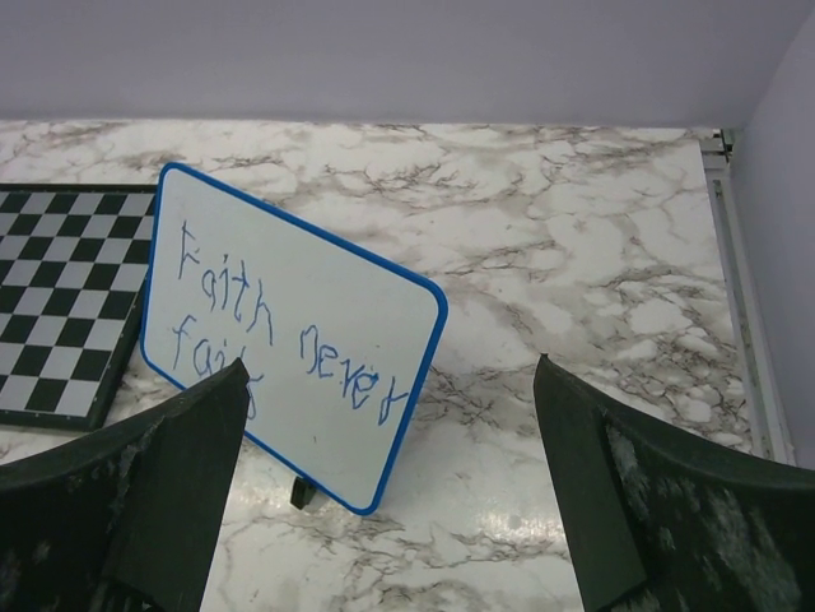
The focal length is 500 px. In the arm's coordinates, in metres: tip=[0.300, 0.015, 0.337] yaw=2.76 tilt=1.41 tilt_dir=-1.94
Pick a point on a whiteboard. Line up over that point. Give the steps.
Whiteboard: at (333, 328)
Spot straight below the gripper: (447, 526)
Gap right in the picture: about -0.076 m
Gap up in the picture: about 0.127 m
Picture right, in the arm's axes = (cos(yaw), sin(yaw)) = (cos(2.76), sin(2.76)) = (-0.928, 0.372)
Picture up, in the arm's axes = (-sin(yaw), cos(yaw)) = (-0.372, -0.928)
Move = gap right * picture right + gap up * picture up = -0.076 * (-0.928, 0.372) + 0.127 * (-0.372, -0.928) = (0.023, -0.146) m
New position = tip + move = (0.300, 0.015) + (0.023, -0.146) = (0.323, -0.131) m
Distance to move = sqrt(0.023^2 + (-0.146)^2) = 0.148 m
Lined up before moving (within 0.02 m)? 0.148 >= 0.02, so no
